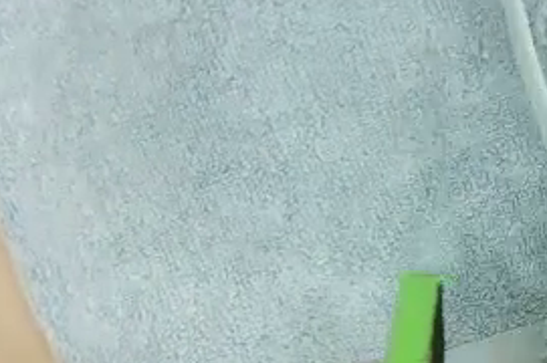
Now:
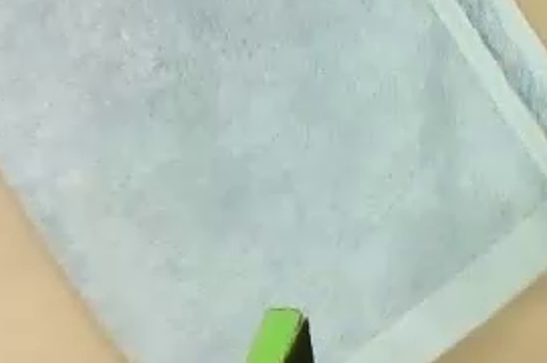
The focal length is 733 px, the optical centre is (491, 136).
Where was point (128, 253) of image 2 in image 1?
[75, 208]
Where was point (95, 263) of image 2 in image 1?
[34, 210]
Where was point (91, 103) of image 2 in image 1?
[68, 18]
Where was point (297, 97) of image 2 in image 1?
[321, 69]
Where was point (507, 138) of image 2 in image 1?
out of view
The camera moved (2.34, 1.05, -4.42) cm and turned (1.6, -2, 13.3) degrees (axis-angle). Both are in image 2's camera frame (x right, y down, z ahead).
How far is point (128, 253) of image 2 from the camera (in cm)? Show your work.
In image 1: (75, 208)
Lens distortion: too large to triangulate
Estimated depth ≈ 22.7 cm
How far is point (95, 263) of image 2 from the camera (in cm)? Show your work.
In image 1: (34, 210)
Lens distortion: too large to triangulate
Estimated depth ≈ 22.5 cm
